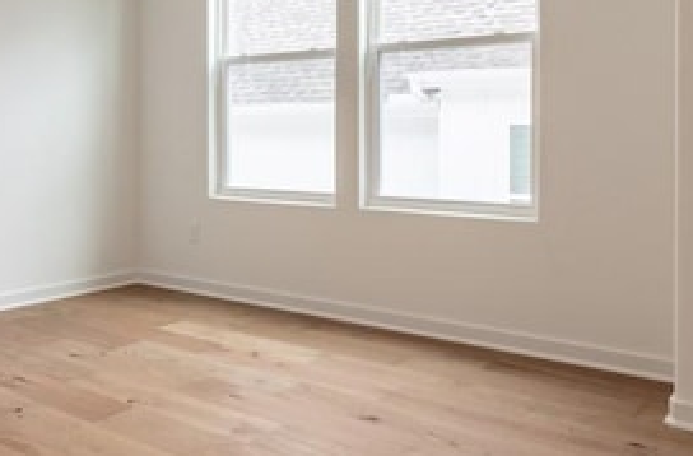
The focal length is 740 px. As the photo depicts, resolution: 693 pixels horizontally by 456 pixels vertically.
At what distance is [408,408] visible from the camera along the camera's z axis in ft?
8.93

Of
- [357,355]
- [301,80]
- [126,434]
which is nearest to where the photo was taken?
[126,434]

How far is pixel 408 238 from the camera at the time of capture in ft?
12.0

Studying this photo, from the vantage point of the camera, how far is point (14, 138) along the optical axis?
384 cm

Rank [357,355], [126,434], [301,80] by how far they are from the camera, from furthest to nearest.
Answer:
[301,80], [357,355], [126,434]

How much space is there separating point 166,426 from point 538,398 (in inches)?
52.7

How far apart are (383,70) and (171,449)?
2.19 meters

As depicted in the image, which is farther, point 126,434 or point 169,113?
point 169,113

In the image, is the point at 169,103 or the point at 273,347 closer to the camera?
the point at 273,347

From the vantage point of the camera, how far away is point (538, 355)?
3.40 meters

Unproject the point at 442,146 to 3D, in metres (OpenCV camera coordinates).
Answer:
(0.43, -0.40, 3.62)

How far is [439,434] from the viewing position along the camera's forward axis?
2514 mm

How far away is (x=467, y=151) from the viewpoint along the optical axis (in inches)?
140

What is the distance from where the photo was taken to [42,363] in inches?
118

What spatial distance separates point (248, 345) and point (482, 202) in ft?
4.12

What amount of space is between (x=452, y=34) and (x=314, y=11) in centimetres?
84

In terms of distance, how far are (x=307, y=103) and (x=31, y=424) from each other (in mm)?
2268

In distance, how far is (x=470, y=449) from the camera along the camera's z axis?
2409mm

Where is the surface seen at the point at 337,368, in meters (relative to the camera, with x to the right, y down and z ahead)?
(-0.06, 0.56, 3.13)

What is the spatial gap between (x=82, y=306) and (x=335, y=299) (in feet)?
4.55

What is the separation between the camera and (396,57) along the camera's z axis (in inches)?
145

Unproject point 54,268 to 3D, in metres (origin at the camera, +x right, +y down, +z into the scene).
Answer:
(-1.71, 0.24, 4.15)
